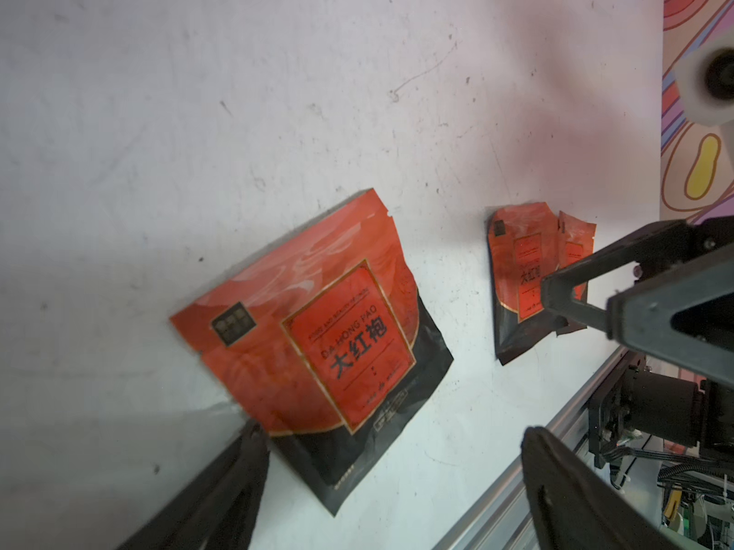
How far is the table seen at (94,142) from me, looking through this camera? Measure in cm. 7.5 centimetres.
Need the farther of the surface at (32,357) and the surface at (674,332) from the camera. The surface at (674,332).
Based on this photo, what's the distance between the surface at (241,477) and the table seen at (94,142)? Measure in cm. 8.2 centimetres.
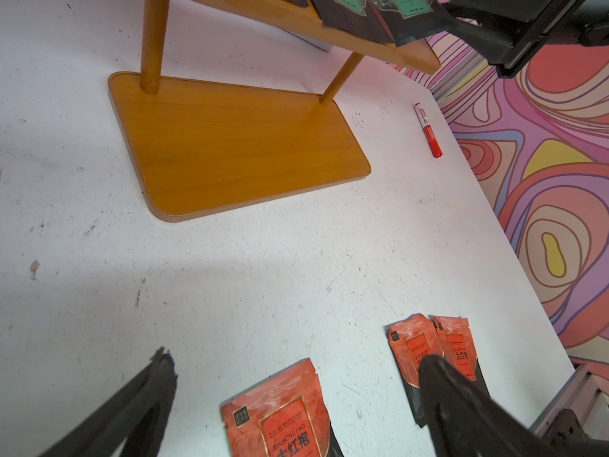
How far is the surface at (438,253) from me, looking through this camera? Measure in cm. 40.7 centimetres.
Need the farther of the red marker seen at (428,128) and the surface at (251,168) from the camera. The red marker seen at (428,128).
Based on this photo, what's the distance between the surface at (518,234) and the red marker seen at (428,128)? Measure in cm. 34.3 centimetres.
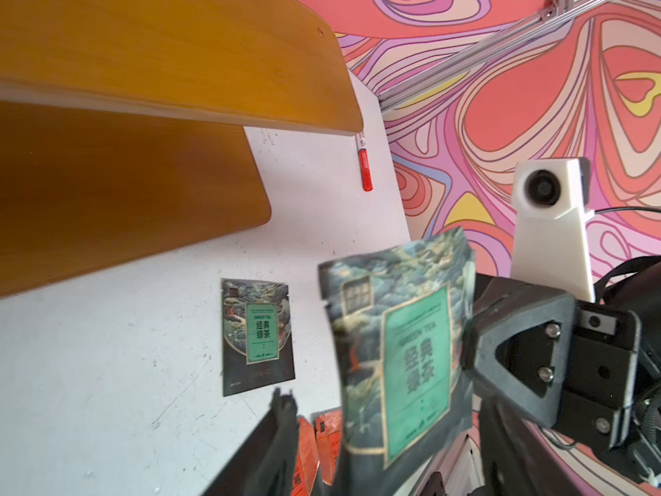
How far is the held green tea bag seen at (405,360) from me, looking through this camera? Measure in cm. 10.8 centimetres.
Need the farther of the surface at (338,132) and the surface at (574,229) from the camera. The surface at (338,132).
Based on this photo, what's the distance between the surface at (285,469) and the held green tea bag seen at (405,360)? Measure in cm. 4.2 centimetres.
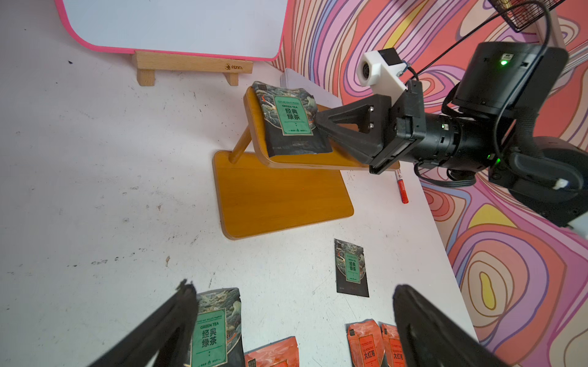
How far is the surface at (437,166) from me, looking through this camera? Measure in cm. 24.2 centimetres.
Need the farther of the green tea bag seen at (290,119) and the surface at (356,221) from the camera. The surface at (356,221).
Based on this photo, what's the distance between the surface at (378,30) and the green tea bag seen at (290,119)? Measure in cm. 47.1 centimetres.
